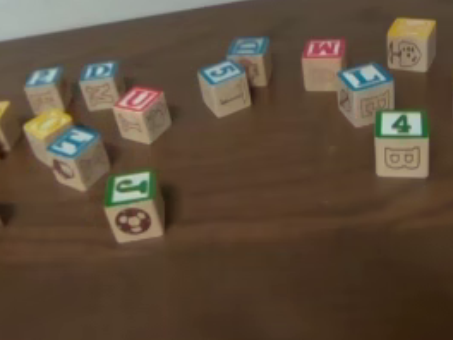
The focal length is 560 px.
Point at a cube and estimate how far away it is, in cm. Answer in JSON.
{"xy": [402, 131], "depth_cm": 32.8}
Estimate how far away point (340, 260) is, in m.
0.30
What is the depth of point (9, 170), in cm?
43.1
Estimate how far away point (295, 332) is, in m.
0.27
